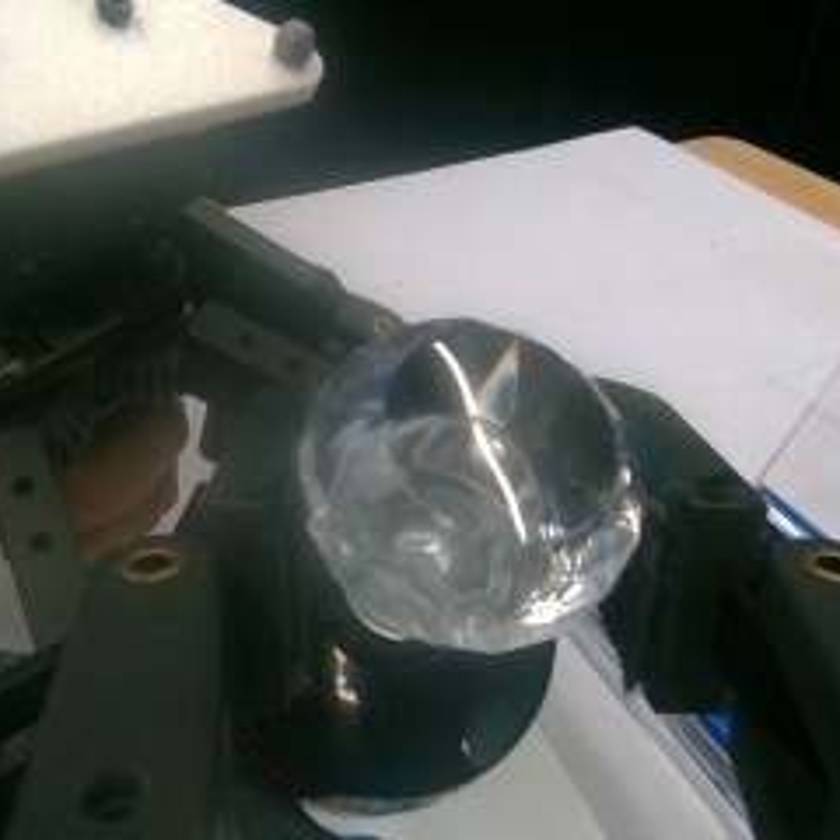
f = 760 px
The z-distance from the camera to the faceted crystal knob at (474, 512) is 7.8 cm.
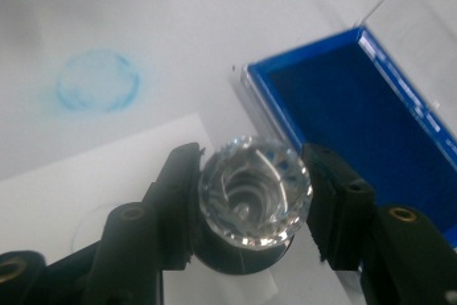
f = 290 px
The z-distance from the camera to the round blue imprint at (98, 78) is 17.2 cm.
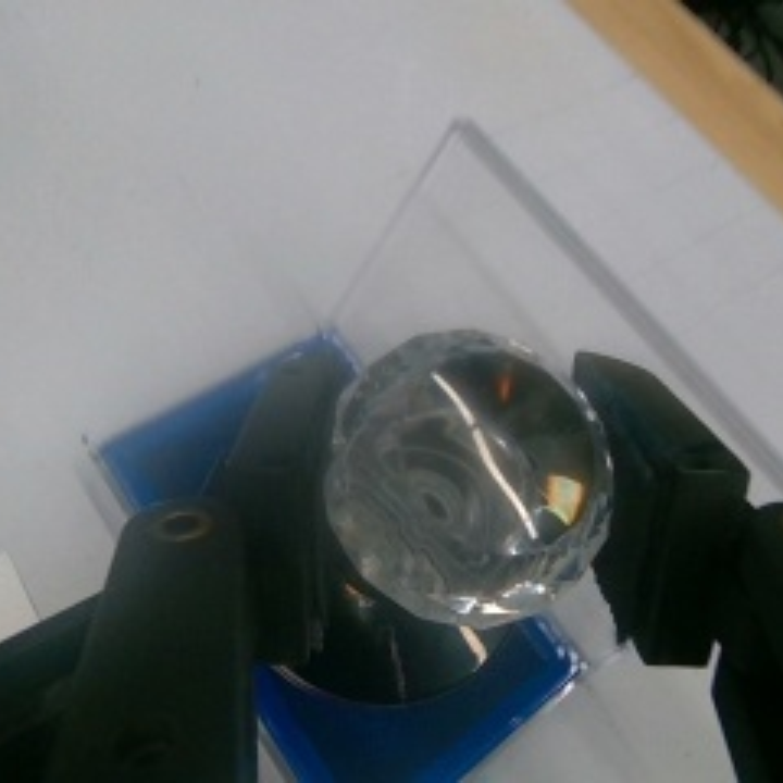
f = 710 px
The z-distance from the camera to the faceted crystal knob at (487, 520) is 8.3 cm.
